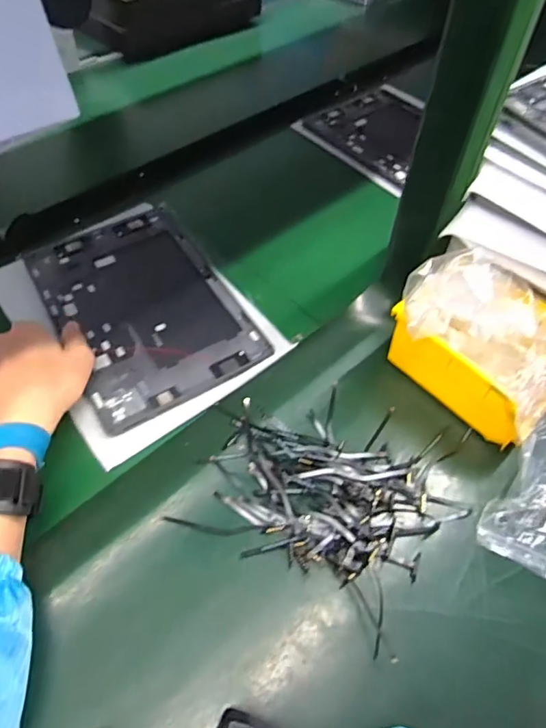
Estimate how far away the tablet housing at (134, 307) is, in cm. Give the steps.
Edges: (105, 224), (193, 398)
Real size: about 19.9 cm
Size in pixels = sqrt((193 - 105)^2 + (398 - 224)^2) = 195 px
Focal length: about 490 px
Distance from the camera = focal length * real size / size in pixels = 490 * 19.9 / 195 = 50.0 cm
